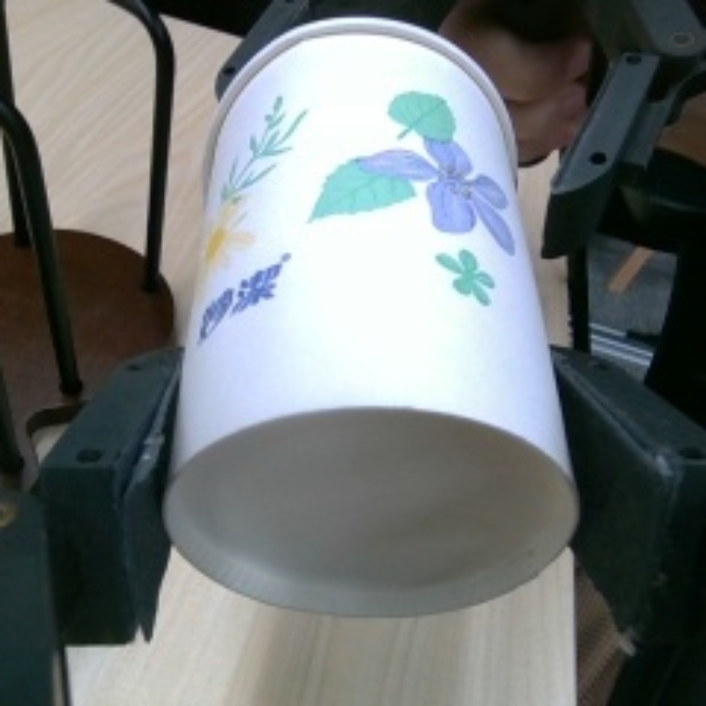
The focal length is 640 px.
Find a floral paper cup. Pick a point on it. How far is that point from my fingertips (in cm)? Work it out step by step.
Where the fingertips would meet: at (355, 395), depth ≈ 11.4 cm
Floral paper cup: at (369, 327), depth ≈ 6.5 cm
Forward = object depth − fingertip depth = 6.5 − 11.4 = -4.9 cm
Right of the fingertips ≈ -0.3 cm
Down from the fingertips ≈ -1.0 cm
Distance = √(forward² + right² + down²) = √((-4.9)² + (-0.3)² + (-1.0)²) = 5.0 cm
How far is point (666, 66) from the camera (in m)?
0.131
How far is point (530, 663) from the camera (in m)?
0.210
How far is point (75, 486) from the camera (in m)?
0.065
